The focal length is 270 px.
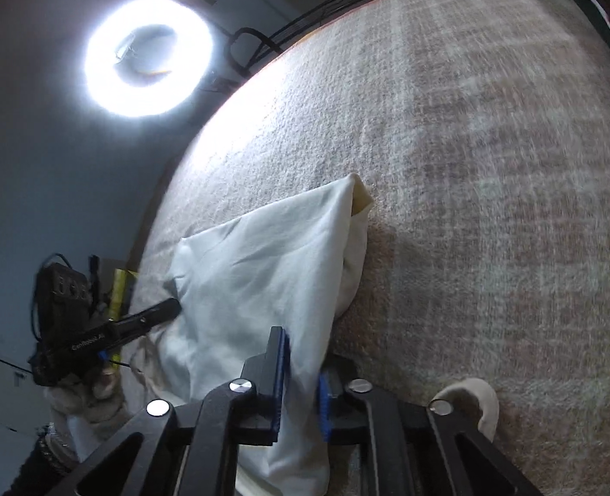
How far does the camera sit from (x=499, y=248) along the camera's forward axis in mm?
88

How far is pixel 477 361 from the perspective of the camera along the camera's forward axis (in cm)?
7.9

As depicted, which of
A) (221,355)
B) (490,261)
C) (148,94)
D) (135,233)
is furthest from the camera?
(135,233)

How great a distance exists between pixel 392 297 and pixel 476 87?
13.7 centimetres

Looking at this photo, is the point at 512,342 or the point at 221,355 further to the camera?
the point at 221,355

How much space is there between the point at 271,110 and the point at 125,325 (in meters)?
0.282

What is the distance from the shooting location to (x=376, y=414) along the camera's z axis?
0.065m

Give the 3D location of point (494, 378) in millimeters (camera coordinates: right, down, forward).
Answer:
(70, 46, 71)

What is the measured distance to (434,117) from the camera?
131 mm

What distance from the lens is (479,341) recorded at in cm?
8.1

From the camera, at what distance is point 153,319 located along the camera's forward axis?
0.752 ft

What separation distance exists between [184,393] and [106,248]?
104.60 inches

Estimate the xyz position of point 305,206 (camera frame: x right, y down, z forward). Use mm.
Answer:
(0, -23, 145)

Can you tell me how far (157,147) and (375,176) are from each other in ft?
9.242

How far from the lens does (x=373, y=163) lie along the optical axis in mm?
151

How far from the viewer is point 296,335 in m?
0.109

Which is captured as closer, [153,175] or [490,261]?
[490,261]
